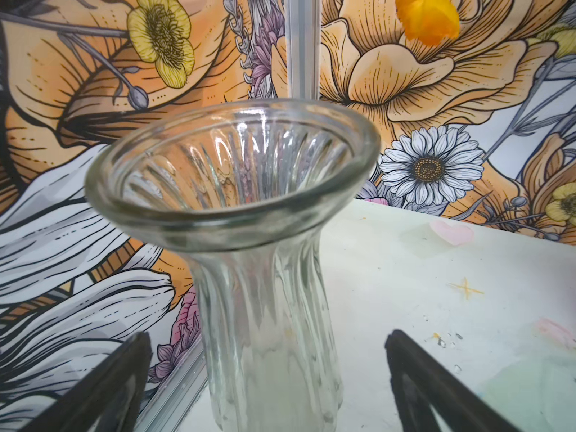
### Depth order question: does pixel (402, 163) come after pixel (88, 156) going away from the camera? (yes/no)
yes

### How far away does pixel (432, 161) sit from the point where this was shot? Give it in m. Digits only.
0.376

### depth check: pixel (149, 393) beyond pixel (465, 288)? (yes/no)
no

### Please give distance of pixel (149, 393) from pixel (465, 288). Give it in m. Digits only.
0.358

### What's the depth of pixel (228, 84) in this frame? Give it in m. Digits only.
0.247

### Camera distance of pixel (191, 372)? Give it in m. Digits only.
0.256

